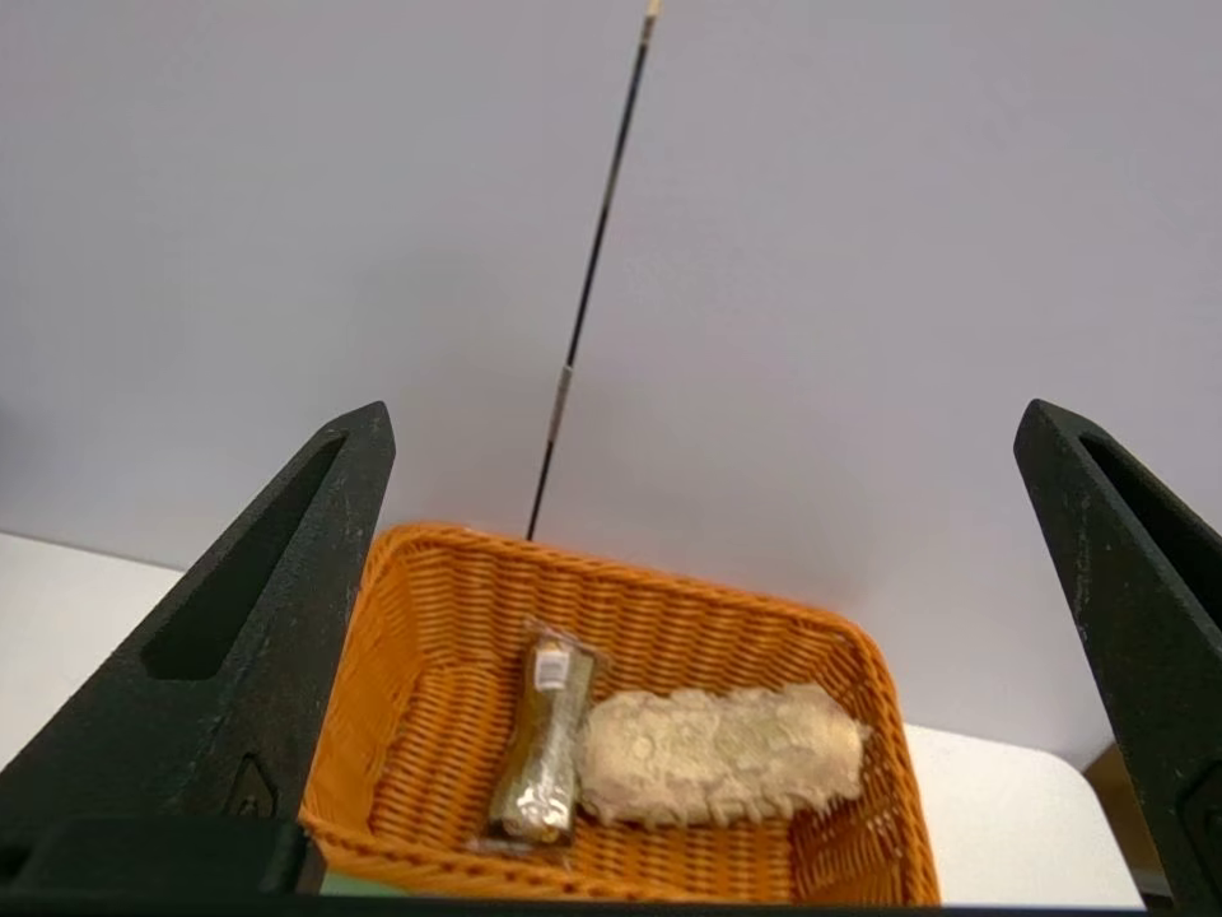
<question>Is the pale crumbly pastry more than 5 inches wide, edge to edge? Return a boolean.</question>
<answer>False</answer>
<question>What's your best estimate of how long the pale crumbly pastry is? (in inches)</question>
<answer>5.7</answer>
<question>What's the as-the-crow-flies distance from the wrapped snack bar at (546,739) to the pale crumbly pastry at (719,752)? (in inches)</question>
<answer>3.5</answer>
